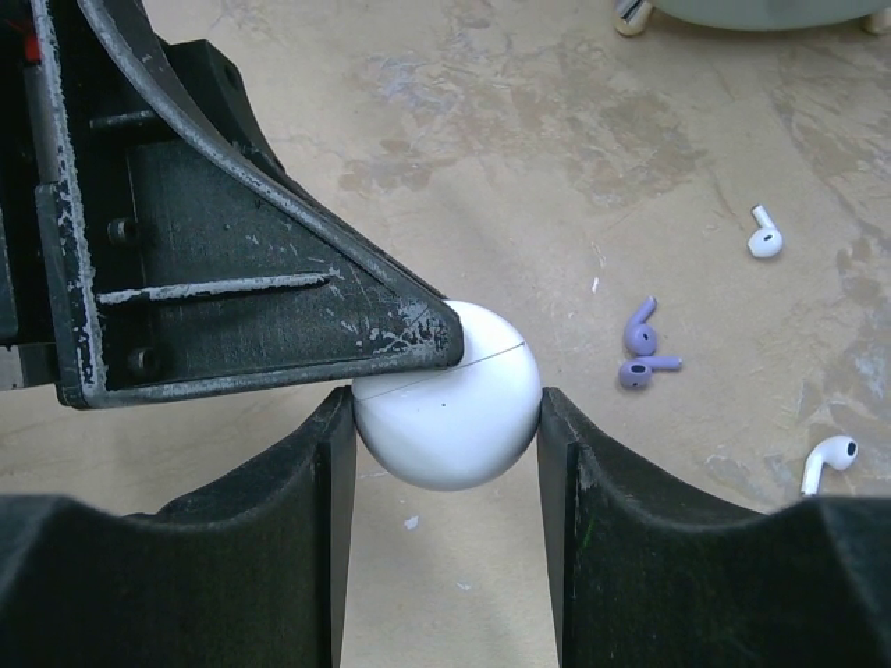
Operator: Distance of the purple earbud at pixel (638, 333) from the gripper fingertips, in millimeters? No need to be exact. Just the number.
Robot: 155
